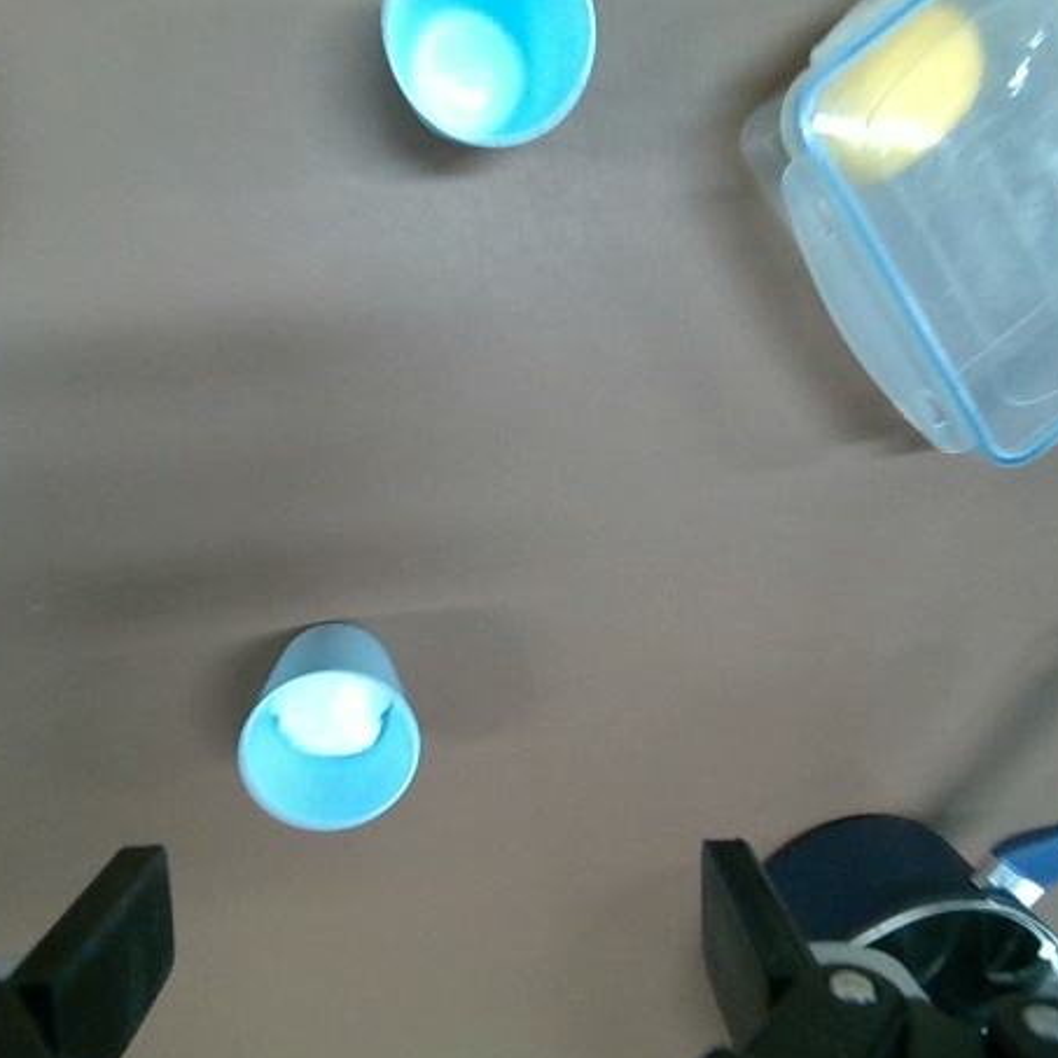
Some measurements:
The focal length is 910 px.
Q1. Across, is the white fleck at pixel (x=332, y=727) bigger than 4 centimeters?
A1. yes

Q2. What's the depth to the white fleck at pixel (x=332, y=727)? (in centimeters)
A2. 44.1 centimeters from the camera.

